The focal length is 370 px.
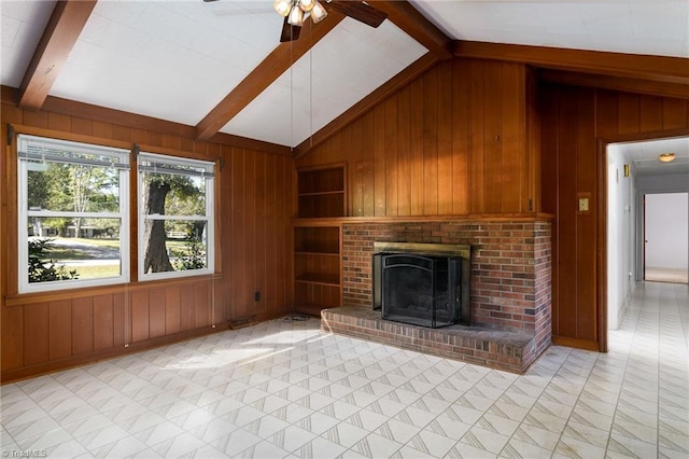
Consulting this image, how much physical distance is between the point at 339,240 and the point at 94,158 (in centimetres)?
300

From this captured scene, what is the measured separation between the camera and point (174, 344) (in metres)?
4.06

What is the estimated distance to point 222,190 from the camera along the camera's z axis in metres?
4.59

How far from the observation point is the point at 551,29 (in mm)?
2891

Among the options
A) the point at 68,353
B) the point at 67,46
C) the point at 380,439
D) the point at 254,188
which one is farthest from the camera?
the point at 254,188

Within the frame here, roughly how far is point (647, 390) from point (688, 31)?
2509 millimetres

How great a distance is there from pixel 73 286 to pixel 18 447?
64.3 inches

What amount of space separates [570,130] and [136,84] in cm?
429

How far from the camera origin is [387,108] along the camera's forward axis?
4590 millimetres

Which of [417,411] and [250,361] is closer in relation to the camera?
[417,411]

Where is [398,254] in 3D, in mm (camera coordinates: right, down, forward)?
(608, 283, 4148)

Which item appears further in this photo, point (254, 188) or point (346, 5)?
point (254, 188)

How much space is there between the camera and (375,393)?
2.80m

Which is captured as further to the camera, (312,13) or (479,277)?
(479,277)

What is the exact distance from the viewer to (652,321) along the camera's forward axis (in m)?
4.80

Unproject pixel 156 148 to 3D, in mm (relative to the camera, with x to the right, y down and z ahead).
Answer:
(-2019, -873, 3984)

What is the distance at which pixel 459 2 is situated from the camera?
293 cm

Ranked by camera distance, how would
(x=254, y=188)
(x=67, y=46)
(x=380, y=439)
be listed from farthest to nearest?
1. (x=254, y=188)
2. (x=67, y=46)
3. (x=380, y=439)

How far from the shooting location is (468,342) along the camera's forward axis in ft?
11.2

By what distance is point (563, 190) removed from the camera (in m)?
3.91

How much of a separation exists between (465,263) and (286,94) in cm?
270

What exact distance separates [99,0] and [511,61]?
3454mm

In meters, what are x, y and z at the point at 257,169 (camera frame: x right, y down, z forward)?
(-1.18, -0.81, 5.03)
